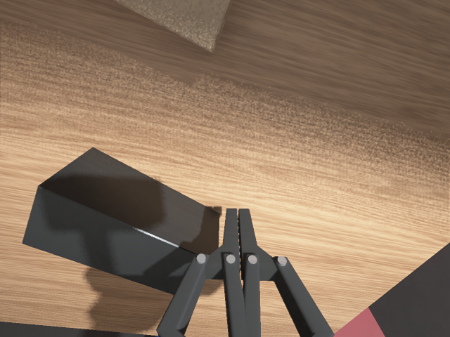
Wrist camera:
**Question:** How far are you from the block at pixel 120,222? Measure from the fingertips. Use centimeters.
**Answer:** about 7.5 cm

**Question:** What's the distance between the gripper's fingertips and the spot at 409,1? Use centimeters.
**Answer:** about 15.7 cm

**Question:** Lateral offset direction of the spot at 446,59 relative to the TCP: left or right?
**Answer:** right

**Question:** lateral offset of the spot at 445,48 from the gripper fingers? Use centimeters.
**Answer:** right: 12.4 cm

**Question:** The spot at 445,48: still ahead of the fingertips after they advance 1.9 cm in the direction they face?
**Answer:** yes

